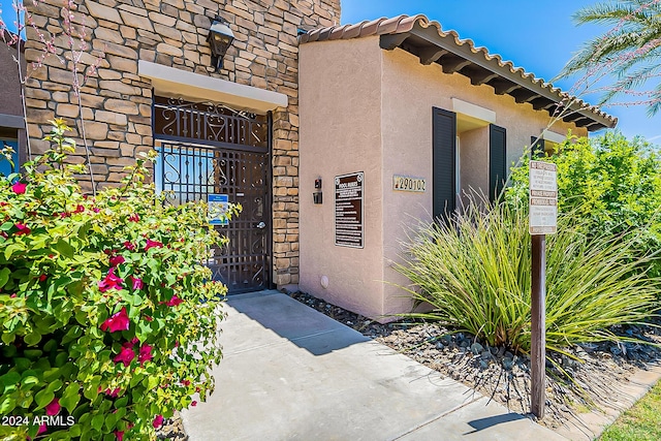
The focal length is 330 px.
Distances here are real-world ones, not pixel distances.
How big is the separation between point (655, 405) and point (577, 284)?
3.63ft

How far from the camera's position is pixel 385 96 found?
4.61 metres

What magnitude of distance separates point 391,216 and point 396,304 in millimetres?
1252

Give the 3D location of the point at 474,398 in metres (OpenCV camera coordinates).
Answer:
(1.24, 1.52, 2.86)

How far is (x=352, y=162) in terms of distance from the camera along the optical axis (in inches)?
200

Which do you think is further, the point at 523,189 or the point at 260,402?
the point at 523,189

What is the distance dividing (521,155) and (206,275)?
695 cm

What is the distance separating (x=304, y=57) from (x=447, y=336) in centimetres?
539

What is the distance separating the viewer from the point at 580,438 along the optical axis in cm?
236

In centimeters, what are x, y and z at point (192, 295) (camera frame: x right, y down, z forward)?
(-81, 44, 195)

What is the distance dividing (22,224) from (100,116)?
13.7 feet

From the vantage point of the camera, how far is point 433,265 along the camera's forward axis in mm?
4105

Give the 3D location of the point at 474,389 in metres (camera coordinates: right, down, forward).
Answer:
(1.29, 1.52, 2.99)

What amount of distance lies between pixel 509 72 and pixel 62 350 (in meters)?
6.49

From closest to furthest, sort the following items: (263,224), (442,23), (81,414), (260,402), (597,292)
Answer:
(81,414)
(260,402)
(597,292)
(442,23)
(263,224)

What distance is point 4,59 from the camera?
15.0 feet

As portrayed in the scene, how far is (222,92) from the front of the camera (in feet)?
18.0

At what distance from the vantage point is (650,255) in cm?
384

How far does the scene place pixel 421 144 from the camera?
503cm

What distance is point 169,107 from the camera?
17.9 feet

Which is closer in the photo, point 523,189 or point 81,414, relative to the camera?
point 81,414

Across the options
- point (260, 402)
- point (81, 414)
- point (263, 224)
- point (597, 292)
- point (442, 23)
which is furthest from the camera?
point (263, 224)
